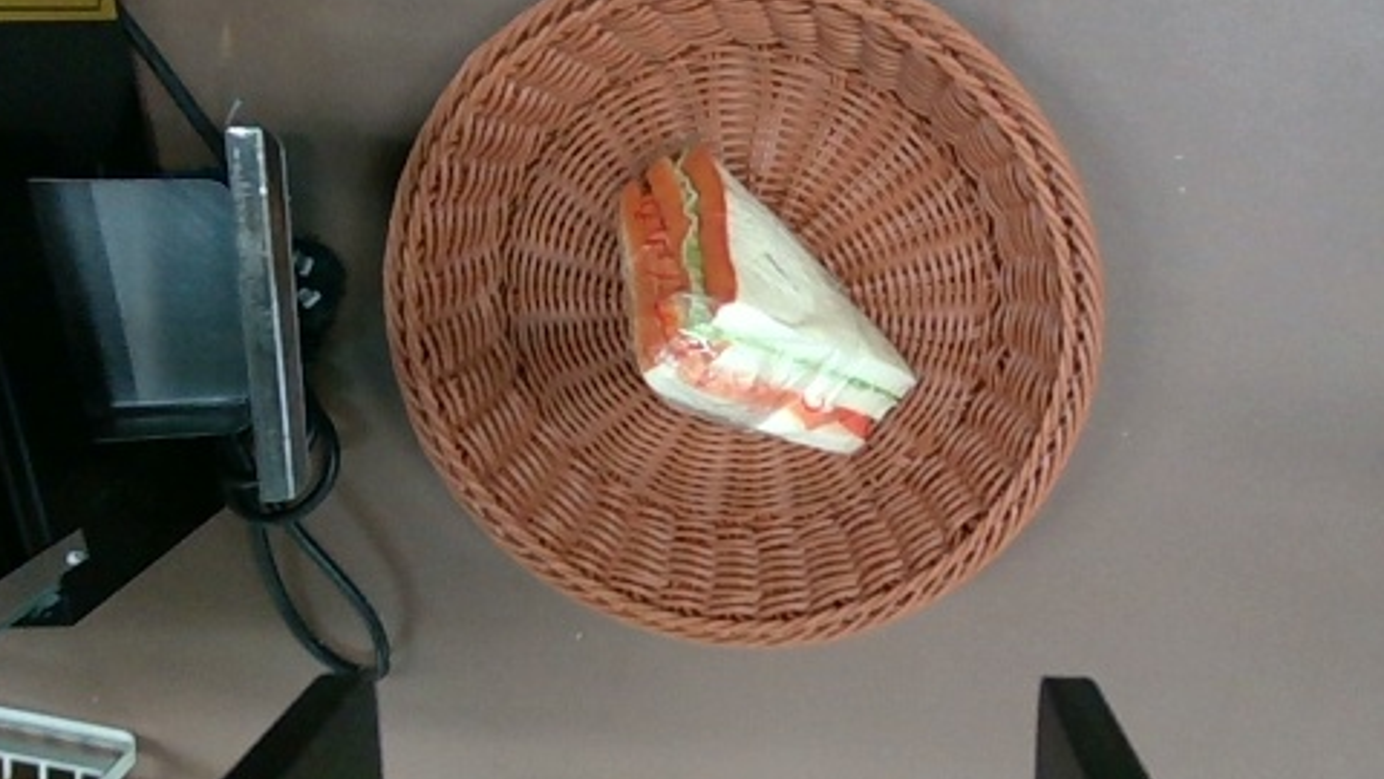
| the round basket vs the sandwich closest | the sandwich |
